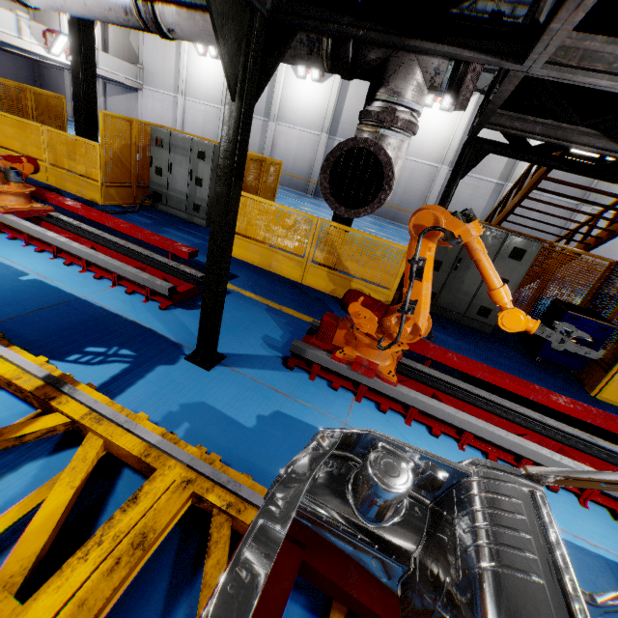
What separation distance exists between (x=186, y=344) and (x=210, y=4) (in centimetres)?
332

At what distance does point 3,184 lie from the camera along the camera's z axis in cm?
533

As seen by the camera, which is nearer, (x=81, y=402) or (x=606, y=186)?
(x=81, y=402)

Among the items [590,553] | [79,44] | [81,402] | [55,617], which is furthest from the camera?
[79,44]

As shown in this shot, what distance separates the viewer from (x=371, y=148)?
7.59 ft

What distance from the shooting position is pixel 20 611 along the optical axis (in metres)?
1.53

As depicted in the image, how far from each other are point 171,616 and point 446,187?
6.56 m

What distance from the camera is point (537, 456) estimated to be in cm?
337

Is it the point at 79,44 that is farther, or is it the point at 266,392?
the point at 79,44

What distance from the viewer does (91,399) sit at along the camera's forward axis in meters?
2.65

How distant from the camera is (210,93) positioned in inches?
893

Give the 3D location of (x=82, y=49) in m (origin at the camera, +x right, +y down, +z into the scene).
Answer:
(-5.95, -6.81, 8.12)

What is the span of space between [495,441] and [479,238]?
89.1 inches

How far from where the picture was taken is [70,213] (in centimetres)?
714

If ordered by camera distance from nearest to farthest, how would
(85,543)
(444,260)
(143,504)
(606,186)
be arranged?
(85,543) → (143,504) → (444,260) → (606,186)

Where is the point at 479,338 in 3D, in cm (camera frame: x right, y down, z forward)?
(376, 65, 681)

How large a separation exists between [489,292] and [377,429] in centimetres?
193

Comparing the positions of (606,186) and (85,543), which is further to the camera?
(606,186)

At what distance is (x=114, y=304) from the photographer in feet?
14.5

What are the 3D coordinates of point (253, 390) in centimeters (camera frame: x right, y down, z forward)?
(-65, 95, 361)

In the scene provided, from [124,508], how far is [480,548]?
6.89ft

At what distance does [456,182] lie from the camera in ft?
18.5

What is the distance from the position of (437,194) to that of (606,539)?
1982 centimetres
